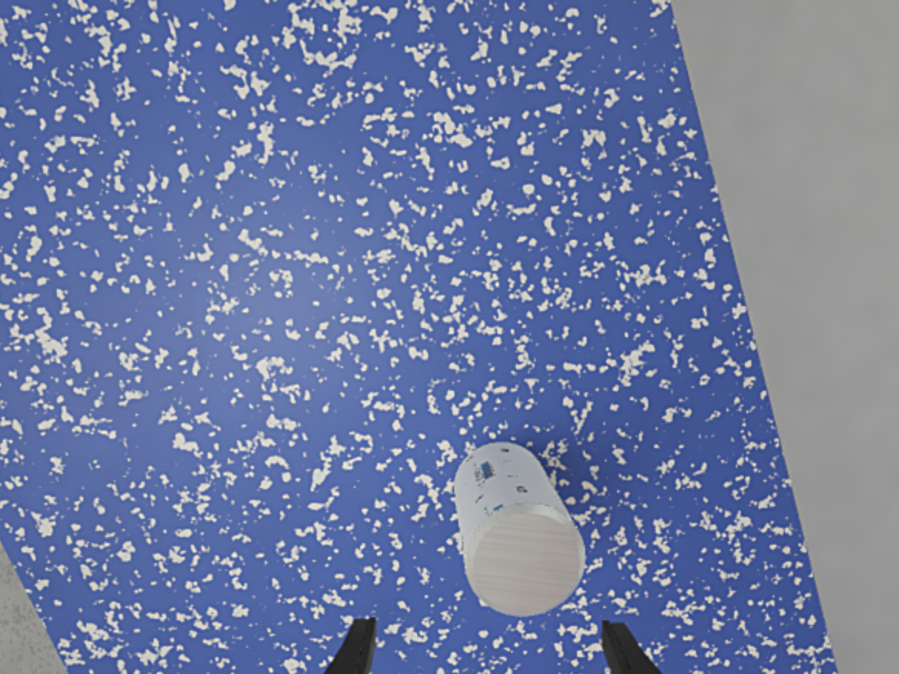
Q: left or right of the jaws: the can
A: right
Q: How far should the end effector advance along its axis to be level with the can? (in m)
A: 0.18 m
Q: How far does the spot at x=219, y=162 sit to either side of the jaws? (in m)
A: 0.16 m left
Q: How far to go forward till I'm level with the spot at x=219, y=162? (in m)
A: 0.29 m
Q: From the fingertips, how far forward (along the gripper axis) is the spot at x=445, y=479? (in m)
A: 0.30 m
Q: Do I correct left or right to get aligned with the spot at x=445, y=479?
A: left
